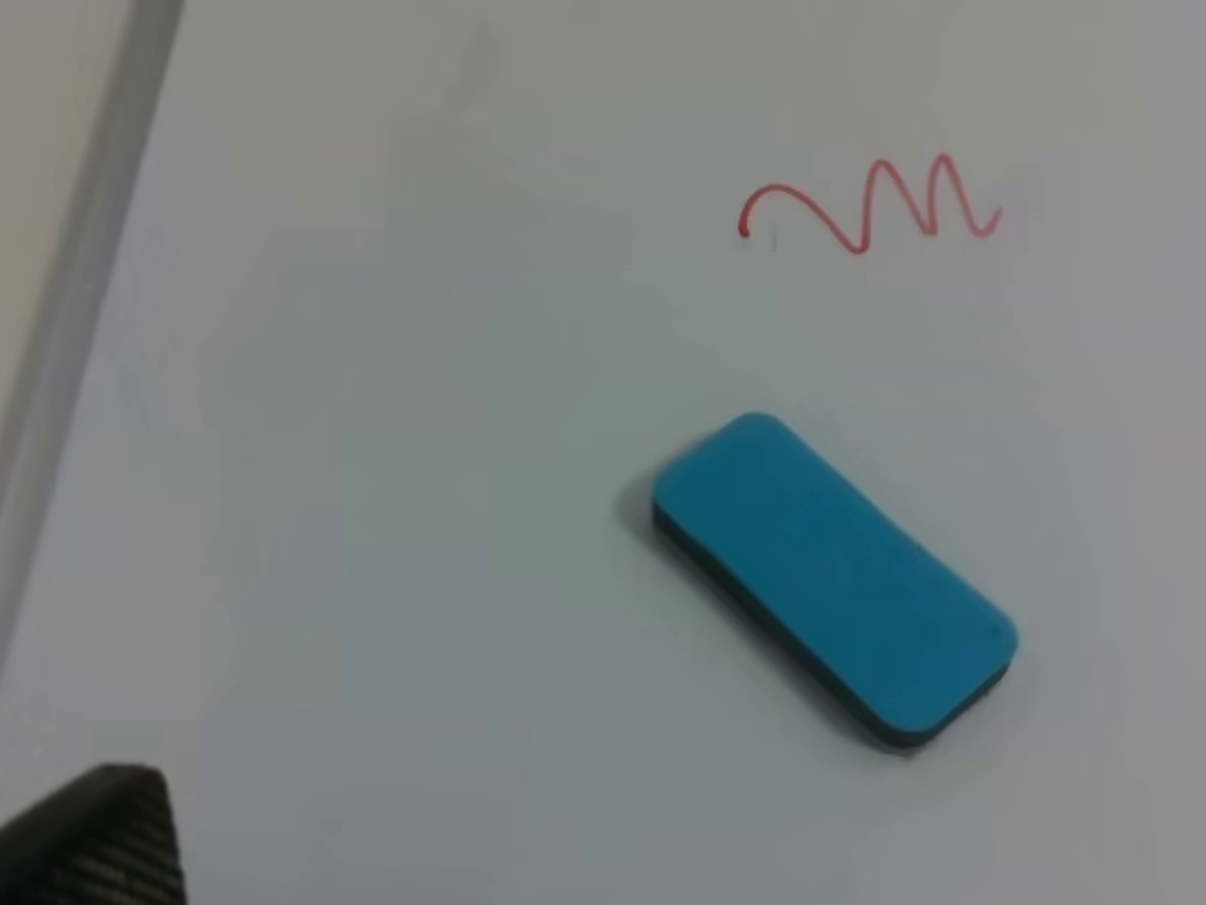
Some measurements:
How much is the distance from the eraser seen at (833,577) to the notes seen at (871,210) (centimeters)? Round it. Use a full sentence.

As the crow flies, the eraser seen at (833,577) to the notes seen at (871,210) is 16 cm.

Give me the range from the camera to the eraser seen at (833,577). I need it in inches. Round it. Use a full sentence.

From the lens, the eraser seen at (833,577) is about 15 in away.

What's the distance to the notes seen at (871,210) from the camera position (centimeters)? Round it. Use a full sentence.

The distance between the lens and the notes seen at (871,210) is 47 cm.

